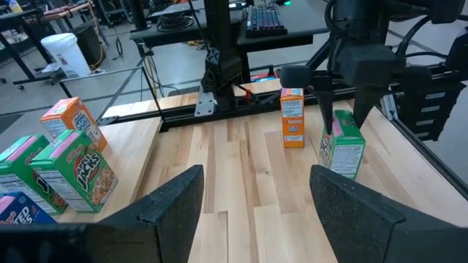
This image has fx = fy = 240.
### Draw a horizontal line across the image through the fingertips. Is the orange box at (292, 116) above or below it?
above

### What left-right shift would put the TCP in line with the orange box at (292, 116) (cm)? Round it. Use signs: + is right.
+10

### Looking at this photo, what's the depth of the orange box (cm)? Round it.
45

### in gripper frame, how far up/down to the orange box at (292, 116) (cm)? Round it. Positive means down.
+7

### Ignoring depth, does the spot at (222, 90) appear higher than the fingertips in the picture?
yes

